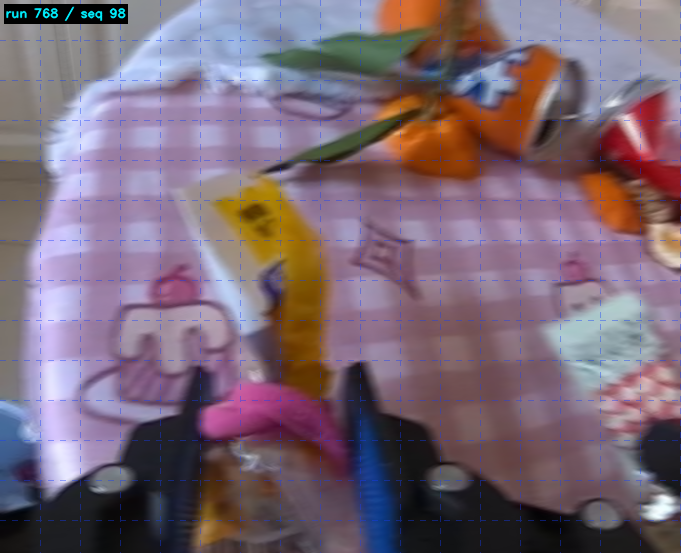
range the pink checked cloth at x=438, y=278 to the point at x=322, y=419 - 3.6 inches
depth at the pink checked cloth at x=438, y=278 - 7.2 inches
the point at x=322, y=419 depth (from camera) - 4.1 inches
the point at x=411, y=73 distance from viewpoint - 8.2 inches
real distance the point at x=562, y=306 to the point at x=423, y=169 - 3.2 inches
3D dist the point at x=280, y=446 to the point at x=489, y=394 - 3.4 inches
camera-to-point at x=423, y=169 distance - 8.3 inches
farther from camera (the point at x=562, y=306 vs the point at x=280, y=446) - the point at x=562, y=306
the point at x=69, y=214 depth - 6.2 inches
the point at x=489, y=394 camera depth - 6.4 inches
